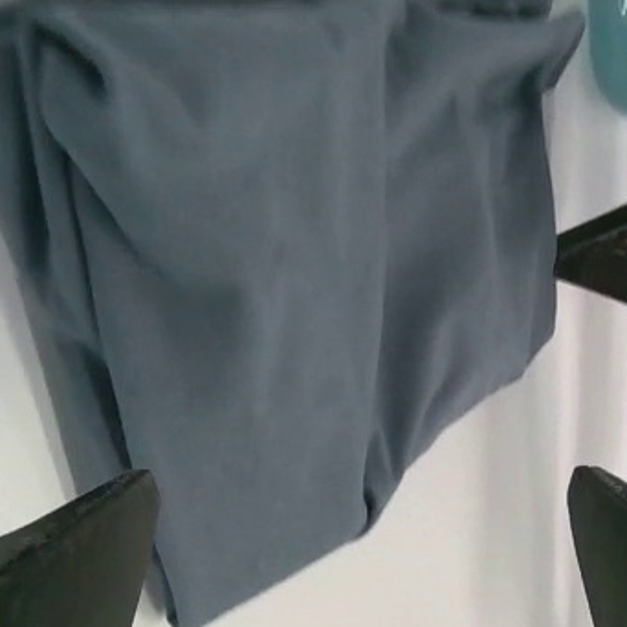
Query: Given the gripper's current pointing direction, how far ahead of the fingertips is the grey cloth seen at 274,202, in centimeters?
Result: 10.2
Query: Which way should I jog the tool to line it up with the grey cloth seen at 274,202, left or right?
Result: left
